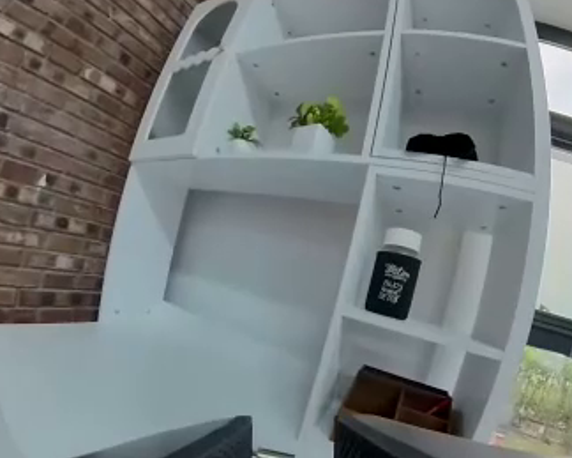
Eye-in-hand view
Relative to the camera, the point at (525, 246) sits at a depth of 320 millimeters.
The camera sees the point at (112, 117) at a depth of 788 millimeters.
The z-distance from the camera to the point at (80, 280) is 741 millimeters.
Between the point at (327, 434) and the point at (202, 103), the object deeper in the scene is the point at (202, 103).
Looking through the camera, the point at (518, 407) is about 654 millimeters away.
